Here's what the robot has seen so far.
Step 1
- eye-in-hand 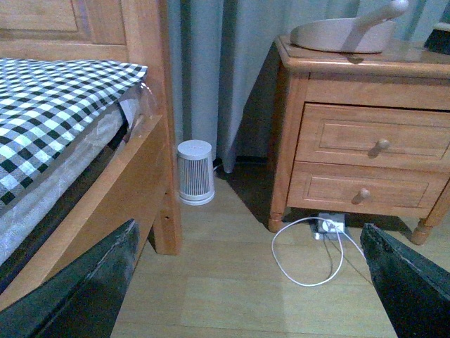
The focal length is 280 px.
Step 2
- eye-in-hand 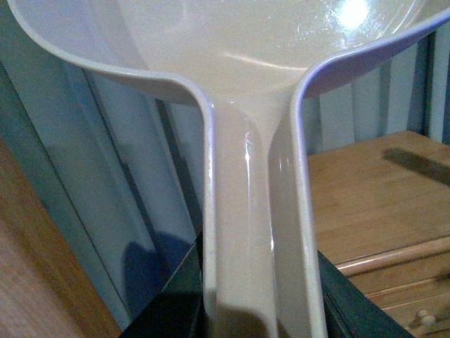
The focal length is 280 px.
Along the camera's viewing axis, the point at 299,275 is 69 mm out.
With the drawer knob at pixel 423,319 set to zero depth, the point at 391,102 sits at 250 mm.
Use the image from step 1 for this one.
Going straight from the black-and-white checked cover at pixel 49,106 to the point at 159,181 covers 255 mm.
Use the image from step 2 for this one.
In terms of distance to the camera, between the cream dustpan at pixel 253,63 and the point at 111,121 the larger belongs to the point at 111,121.
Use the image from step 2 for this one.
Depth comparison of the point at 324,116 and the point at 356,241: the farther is the point at 324,116.
